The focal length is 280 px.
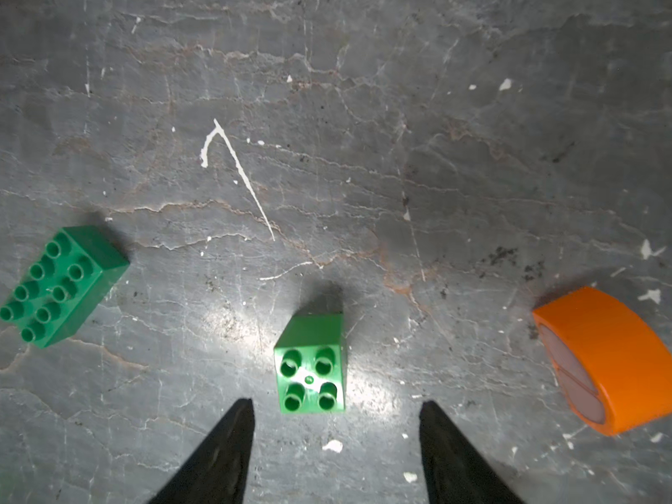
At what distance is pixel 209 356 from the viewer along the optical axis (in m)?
0.178

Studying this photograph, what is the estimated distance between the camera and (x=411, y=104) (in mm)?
148

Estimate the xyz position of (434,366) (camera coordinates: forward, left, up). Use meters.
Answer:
(0.167, -0.058, -0.063)

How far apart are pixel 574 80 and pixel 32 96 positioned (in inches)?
11.65

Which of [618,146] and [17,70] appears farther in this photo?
[17,70]

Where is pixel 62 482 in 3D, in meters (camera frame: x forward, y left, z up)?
(0.201, 0.193, -0.152)

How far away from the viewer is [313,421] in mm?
178

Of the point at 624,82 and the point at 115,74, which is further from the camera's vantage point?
the point at 115,74

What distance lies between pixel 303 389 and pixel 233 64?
161mm

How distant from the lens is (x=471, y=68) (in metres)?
0.144

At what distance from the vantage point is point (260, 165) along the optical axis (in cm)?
15.9

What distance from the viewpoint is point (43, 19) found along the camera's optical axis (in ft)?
0.520

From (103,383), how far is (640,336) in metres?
0.298

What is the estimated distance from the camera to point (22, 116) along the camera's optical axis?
167 mm

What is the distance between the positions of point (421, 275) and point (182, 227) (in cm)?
14.1

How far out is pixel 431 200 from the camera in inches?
6.06

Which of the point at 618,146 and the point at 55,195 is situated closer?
the point at 618,146

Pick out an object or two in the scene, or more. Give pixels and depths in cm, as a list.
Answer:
- small green brick [309,364]: 13.4 cm
